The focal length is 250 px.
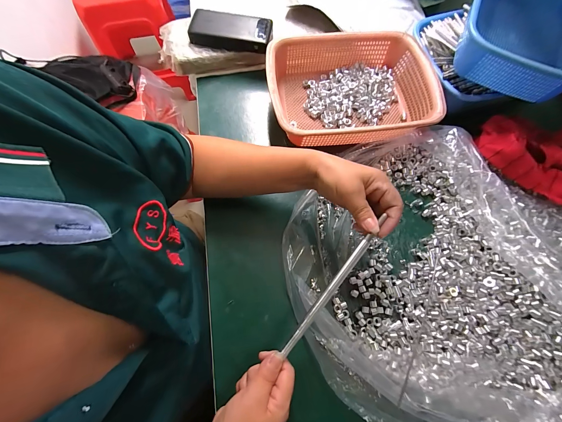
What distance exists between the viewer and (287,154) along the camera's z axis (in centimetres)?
33.9

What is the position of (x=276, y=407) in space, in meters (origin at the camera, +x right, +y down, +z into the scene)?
(-0.005, 0.219, 0.280)

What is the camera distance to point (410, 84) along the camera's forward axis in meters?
0.49

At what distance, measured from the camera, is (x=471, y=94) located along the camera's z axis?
0.44m

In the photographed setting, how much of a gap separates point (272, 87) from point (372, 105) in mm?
209

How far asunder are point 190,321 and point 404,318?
0.31 m

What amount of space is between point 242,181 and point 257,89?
0.26 m

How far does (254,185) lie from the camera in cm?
36.3

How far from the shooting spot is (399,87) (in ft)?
1.67

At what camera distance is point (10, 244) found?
0.13 metres

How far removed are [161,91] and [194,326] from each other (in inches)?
34.08

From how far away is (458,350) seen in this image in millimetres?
352

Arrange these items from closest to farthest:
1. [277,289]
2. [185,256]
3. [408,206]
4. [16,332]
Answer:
1. [16,332]
2. [185,256]
3. [277,289]
4. [408,206]

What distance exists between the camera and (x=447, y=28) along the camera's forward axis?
483mm

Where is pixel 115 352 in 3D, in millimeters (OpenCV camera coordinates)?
(-125, 107, 190)

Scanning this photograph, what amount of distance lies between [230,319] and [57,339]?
0.789 feet

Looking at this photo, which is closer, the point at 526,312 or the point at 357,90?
the point at 526,312

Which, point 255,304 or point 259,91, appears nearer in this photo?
point 255,304

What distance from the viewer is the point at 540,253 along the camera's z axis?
37.5cm

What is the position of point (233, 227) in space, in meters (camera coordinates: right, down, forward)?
(-0.081, 0.027, 0.420)

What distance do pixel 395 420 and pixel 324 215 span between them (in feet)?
0.95

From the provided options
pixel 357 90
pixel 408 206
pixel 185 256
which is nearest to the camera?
pixel 185 256

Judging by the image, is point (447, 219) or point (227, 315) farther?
point (447, 219)
